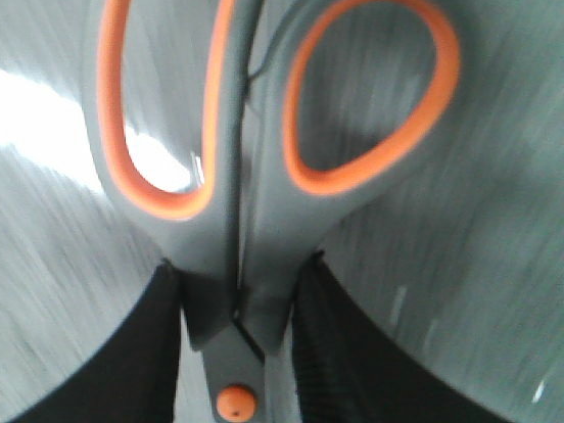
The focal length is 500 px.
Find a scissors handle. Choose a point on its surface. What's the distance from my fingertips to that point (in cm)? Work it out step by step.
Where the fingertips would meet: at (243, 303), depth ≈ 11.7 cm
Scissors handle: at (299, 200), depth ≈ 9.7 cm
Forward = object depth - fingertip depth = 9.7 - 11.7 = -2.0 cm
Right of the fingertips ≈ 1.1 cm
Down from the fingertips ≈ -2.5 cm
Distance = √(forward² + right² + down²) = √((-2.0)² + 1.1² + (-2.5)²) = 3.4 cm
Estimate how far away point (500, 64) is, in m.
0.152
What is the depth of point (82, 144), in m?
0.159
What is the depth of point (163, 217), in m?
0.099
